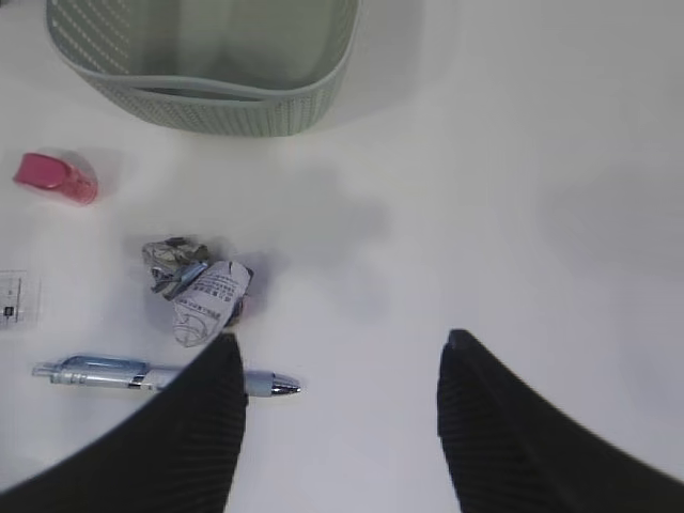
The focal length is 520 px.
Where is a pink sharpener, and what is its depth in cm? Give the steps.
Position in the image: (41, 171)
Endpoints: (53, 191), (63, 162)
Apparent size = sqrt((63 - 53)^2 + (191 - 162)^2) = 31 px
True size ≈ 1.7 cm
Distance = focal length * true size / apparent size = 520 * 1.7 / 31 = 28.5 cm
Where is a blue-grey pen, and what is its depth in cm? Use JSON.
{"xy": [81, 369], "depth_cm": 29.6}
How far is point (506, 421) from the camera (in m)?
0.081
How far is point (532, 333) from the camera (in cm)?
32.4
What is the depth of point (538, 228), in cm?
33.8
